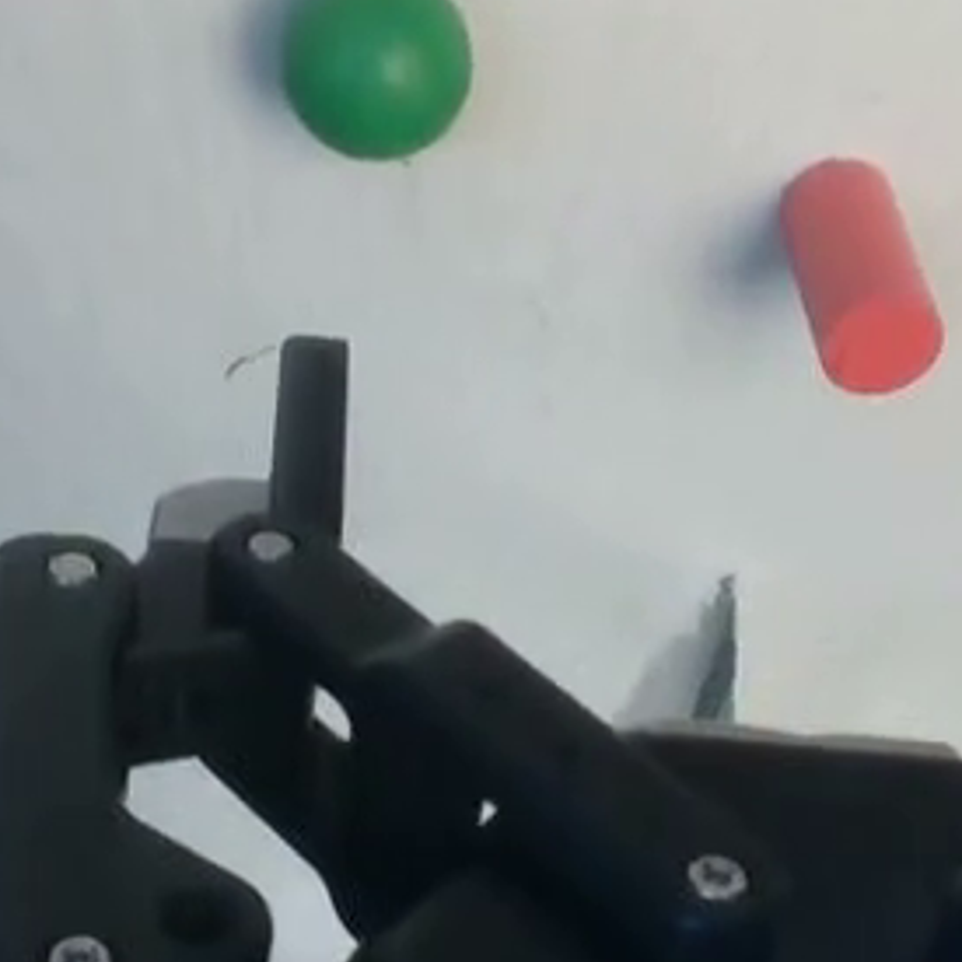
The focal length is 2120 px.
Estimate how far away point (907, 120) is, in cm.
52.4
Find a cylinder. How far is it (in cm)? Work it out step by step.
Position in the image: (876, 327)
Edge pixels: (803, 292), (914, 260)
Apparent size = sqrt((914 - 803)^2 + (292 - 260)^2) = 116 px
Real size ≈ 2.6 cm
Depth = focal length * real size / apparent size = 2120 * 2.6 / 116 = 47.5 cm
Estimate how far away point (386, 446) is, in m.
0.585
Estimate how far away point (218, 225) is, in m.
0.535
